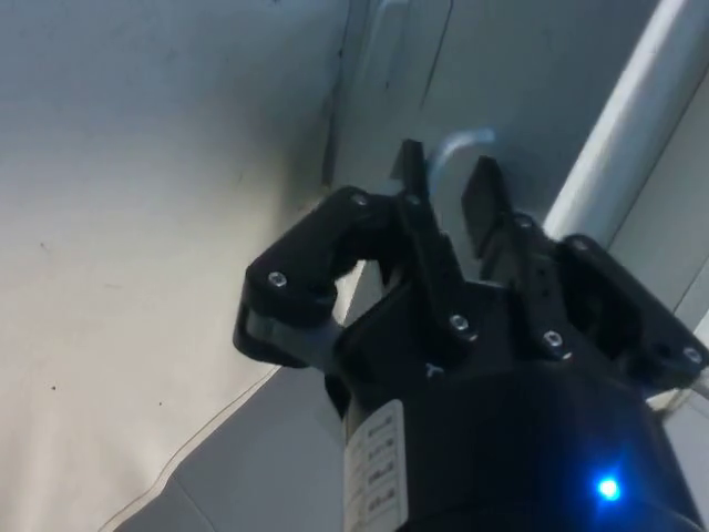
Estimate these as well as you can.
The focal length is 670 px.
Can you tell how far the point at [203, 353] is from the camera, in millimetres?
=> 664 mm
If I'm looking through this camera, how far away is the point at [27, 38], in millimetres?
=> 391 mm
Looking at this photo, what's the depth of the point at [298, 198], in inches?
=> 24.7 in
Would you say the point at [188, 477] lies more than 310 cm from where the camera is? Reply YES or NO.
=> NO
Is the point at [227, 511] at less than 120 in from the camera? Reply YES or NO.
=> YES
